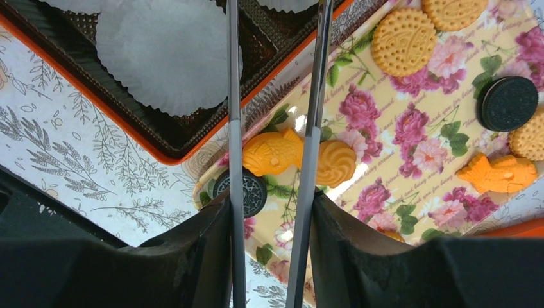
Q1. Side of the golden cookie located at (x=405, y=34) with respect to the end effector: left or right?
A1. right

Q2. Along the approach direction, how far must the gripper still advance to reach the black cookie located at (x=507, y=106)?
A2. 9.5 centimeters

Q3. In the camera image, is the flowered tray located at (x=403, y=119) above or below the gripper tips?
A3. above

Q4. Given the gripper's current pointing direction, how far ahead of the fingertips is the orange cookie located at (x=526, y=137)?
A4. 8.4 centimeters

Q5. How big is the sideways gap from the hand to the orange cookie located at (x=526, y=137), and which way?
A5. right: 21.9 centimeters

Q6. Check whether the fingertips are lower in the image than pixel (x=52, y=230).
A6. no

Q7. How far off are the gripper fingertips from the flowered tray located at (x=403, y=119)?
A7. 14.9 centimeters

